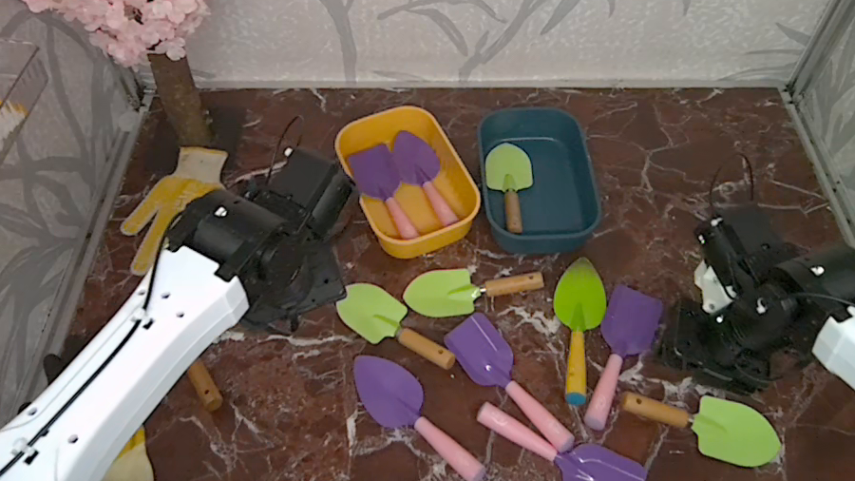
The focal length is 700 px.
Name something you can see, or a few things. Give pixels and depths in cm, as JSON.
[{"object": "green square shovel wooden handle", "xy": [507, 168], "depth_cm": 110.8}, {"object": "yellow storage box", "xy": [416, 193], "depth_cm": 108.5}, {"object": "green trowel yellow handle", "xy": [579, 297], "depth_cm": 96.9}, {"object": "green shovel", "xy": [200, 378], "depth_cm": 87.6}, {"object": "dark teal storage box", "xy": [560, 212], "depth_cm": 104.6}]
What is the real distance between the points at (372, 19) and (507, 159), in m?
0.33
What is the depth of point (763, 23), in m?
1.19
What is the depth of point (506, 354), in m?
0.91
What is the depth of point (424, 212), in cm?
106.2
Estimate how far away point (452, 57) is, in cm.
123.1
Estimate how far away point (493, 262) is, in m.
1.01
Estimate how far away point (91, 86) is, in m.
1.15
